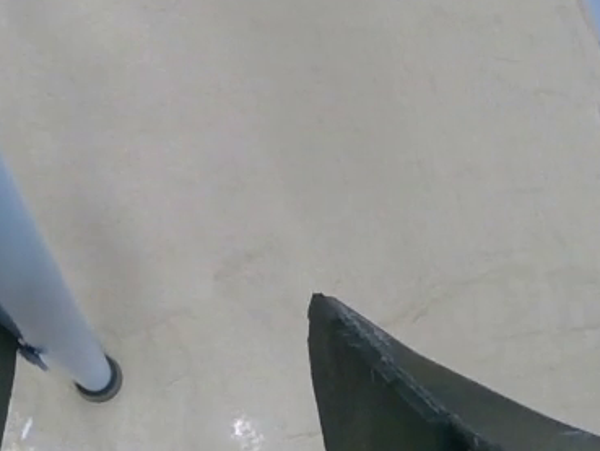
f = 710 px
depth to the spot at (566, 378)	42.6 centimeters
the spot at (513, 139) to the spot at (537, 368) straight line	12.6 centimeters
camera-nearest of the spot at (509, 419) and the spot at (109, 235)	the spot at (509, 419)
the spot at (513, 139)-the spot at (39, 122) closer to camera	the spot at (39, 122)
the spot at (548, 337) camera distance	42.1 centimeters
